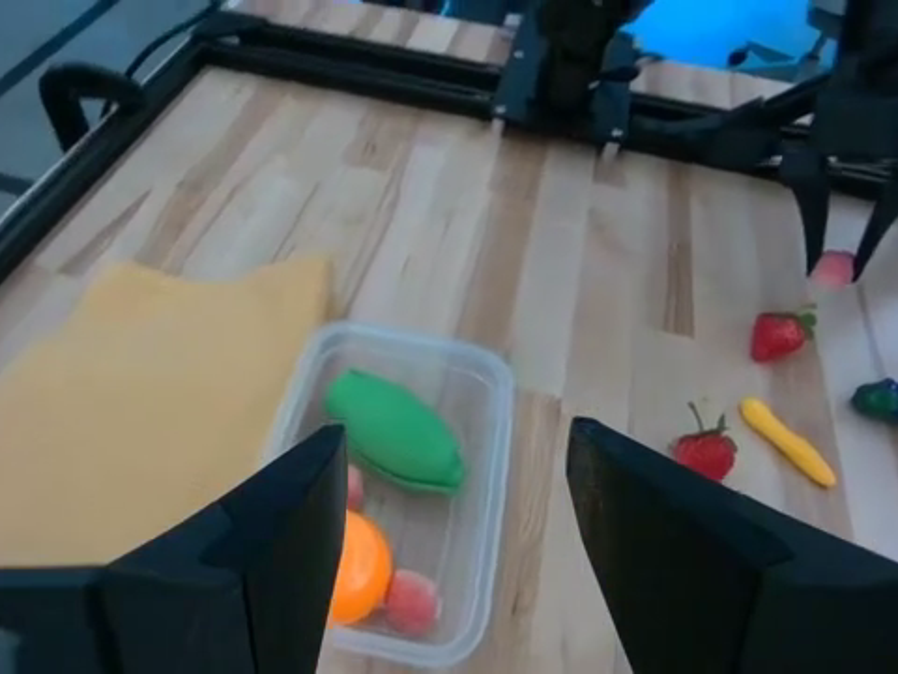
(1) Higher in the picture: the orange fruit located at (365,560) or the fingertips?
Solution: the fingertips
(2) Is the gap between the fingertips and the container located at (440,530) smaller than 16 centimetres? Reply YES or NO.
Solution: NO
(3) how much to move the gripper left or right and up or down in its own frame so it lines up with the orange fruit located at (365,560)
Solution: 2.6 centimetres to the left, 13.7 centimetres down
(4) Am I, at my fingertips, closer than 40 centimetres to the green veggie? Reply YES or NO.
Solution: YES
